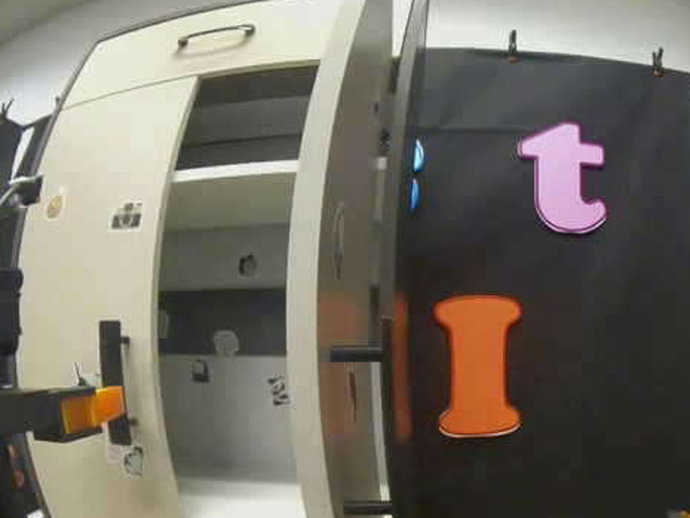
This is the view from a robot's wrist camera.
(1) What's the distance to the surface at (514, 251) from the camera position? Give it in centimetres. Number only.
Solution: 87.1
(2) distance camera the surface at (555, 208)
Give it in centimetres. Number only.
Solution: 88.1
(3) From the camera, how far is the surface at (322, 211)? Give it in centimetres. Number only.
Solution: 23.8
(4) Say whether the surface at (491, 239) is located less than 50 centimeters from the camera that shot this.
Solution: no
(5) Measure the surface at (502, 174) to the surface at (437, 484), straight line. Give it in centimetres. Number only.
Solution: 70.6
